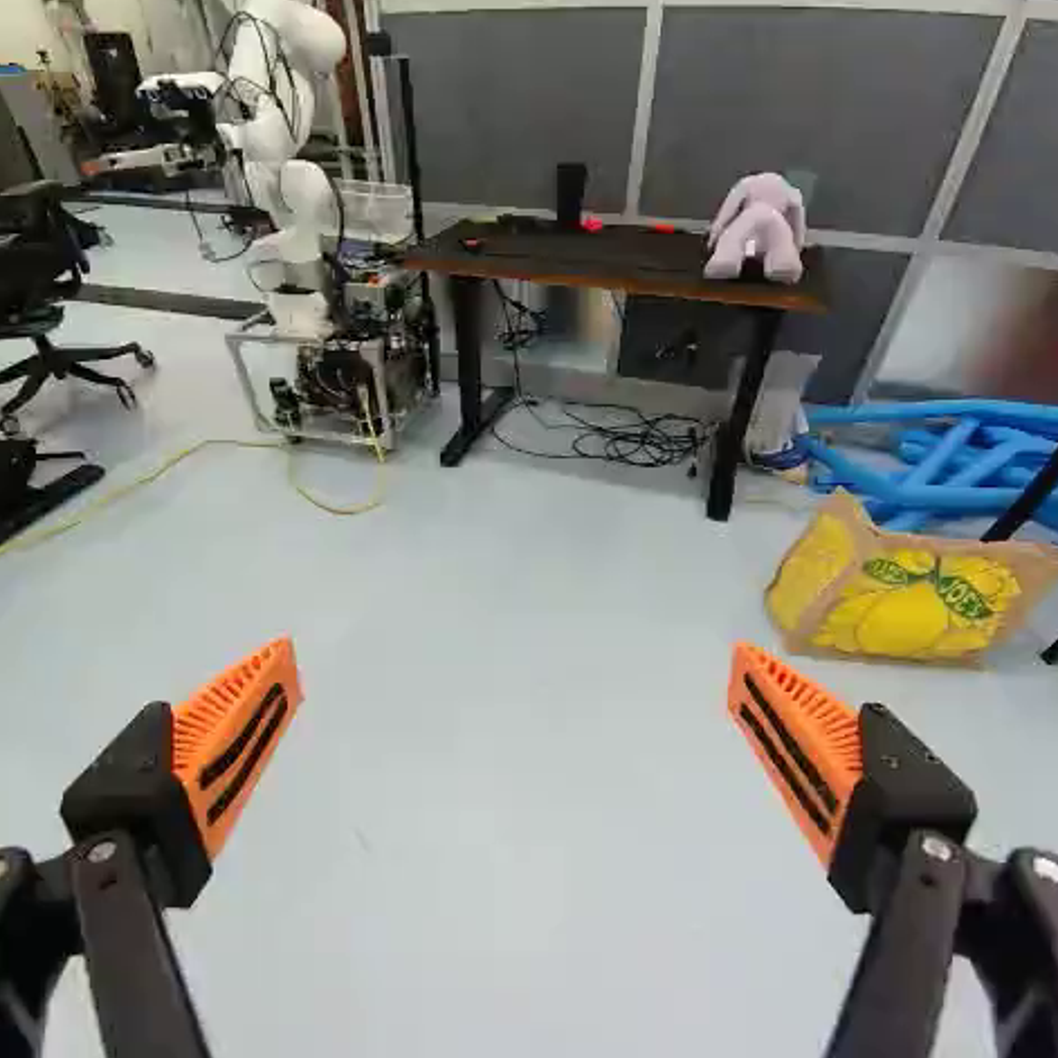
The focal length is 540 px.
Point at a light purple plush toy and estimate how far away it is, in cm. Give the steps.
Location: (755, 223)
Edge pixels: (753, 275), (760, 172)
Apparent span = sqrt((760 - 753)**2 + (275 - 172)**2) = 103 px
Actual span ~ 23.8 cm
Distance = focal length * actual span / apparent span = 540 * 23.8 / 103 = 124.8 cm
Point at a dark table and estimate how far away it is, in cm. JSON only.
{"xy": [641, 257], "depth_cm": 141.6}
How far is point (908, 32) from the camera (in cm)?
123.5
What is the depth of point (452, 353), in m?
2.199
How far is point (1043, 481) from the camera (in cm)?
126.2
